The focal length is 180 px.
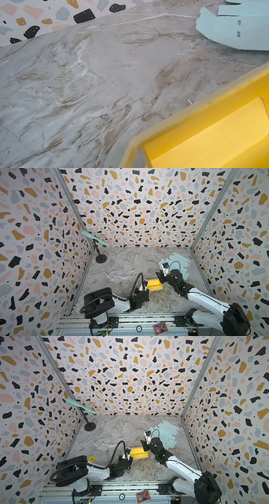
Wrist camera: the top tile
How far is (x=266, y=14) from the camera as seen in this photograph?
35.1 centimetres

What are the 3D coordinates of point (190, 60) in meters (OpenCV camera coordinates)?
(0.099, -0.038, 0.309)

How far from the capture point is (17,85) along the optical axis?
38.1 cm

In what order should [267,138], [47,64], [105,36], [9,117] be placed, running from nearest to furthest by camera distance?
1. [267,138]
2. [9,117]
3. [47,64]
4. [105,36]

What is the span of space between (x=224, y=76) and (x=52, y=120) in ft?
0.867

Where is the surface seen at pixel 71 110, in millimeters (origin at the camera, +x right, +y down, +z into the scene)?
(-93, 38, 295)

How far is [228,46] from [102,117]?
242mm

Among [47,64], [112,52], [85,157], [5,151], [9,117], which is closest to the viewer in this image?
[85,157]

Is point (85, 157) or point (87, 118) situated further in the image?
point (87, 118)

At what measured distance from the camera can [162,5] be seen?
0.507 m

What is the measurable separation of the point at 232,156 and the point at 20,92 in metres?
0.361

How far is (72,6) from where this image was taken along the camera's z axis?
0.544m

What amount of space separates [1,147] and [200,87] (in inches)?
11.34

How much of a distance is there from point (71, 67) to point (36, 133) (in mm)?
143

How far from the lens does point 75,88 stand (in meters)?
0.330

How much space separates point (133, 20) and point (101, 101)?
0.862 feet

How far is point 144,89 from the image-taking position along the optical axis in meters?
0.285

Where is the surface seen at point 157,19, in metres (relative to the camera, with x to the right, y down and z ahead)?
(0.059, -0.146, 0.448)

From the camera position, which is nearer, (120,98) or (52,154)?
(52,154)

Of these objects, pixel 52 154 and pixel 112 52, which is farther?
pixel 112 52

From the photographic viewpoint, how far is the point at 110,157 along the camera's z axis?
0.221m

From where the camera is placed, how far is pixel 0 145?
0.922 feet

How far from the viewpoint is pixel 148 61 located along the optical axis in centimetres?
33.5
